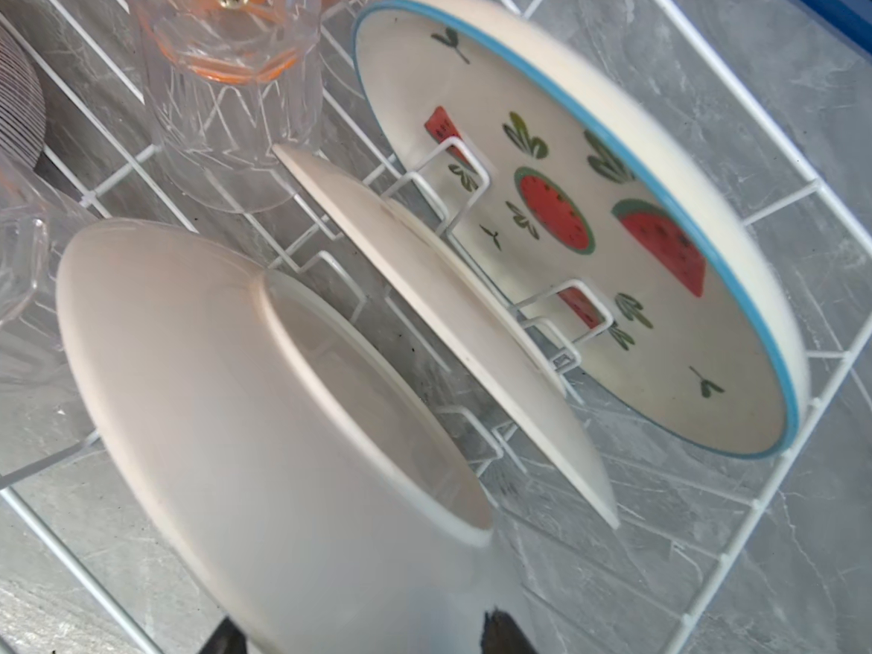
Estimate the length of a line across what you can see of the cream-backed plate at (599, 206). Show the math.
Physical size ≈ 15.7 cm
Opposite edges: (374, 1), (798, 425)
Apparent size = √((798 − 374)² + (425 − 1)²) = 600 px
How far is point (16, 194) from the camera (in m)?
0.15
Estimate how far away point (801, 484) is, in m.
0.34
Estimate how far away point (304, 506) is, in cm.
9.6
